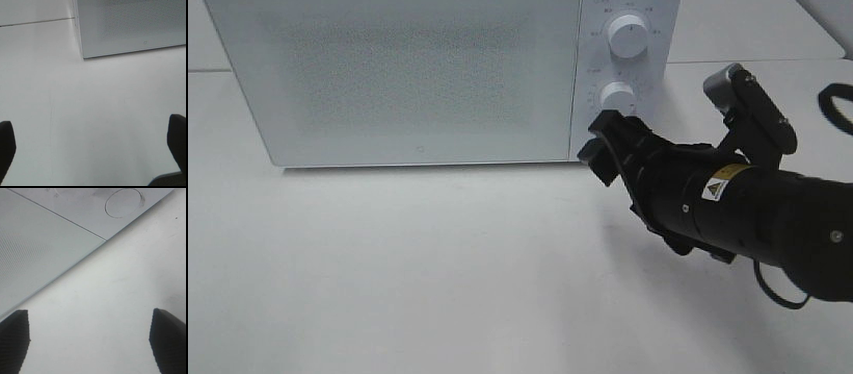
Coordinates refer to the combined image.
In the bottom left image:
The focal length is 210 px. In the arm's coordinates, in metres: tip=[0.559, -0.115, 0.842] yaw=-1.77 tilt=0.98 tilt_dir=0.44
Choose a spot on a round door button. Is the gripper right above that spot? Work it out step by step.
Round door button: at (123, 202)
Spot straight below the gripper: (160, 335)
Offset right in the image ≈ -0.009 m
Offset up in the image ≈ 0.125 m
Image right, in the arm's axes = (cos(yaw), sin(yaw)) = (cos(-1.77), sin(-1.77)) = (-0.198, -0.980)
Image up, in the arm's axes = (-sin(yaw), cos(yaw)) = (0.980, -0.198)
Move = offset right × image right + offset up × image up = -0.009 × (-0.198, -0.980) + 0.125 × (0.980, -0.198) = (0.124, -0.016) m
Target = tip + move = (0.559, -0.115) + (0.124, -0.016) = (0.683, -0.131) m
Length of the move = √(0.124² + (-0.016)²) = 0.125 m
Lined up (within 0.02 m)? 0.125 ≥ 0.02, so no
